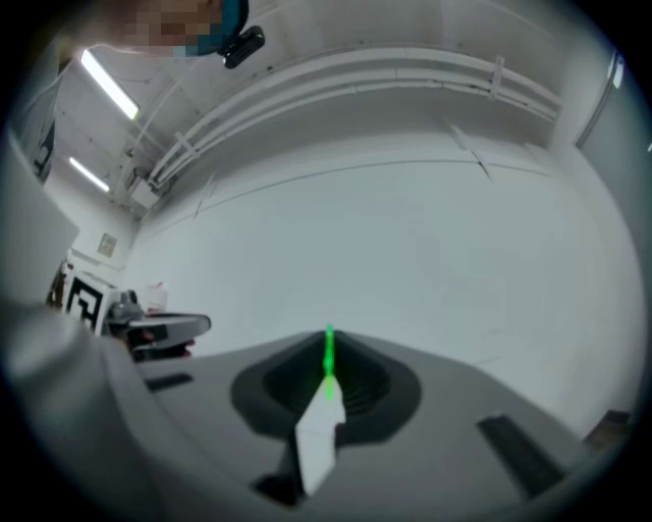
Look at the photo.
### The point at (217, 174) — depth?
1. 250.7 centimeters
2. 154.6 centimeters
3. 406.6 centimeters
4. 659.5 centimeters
2

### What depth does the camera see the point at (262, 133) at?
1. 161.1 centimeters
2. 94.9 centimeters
1

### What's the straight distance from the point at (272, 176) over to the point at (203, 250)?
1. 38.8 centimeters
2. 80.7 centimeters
2

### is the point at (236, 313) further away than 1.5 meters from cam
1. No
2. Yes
1

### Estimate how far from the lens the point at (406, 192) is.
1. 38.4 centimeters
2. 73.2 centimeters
2

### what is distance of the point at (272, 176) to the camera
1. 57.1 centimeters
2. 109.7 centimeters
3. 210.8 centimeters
2

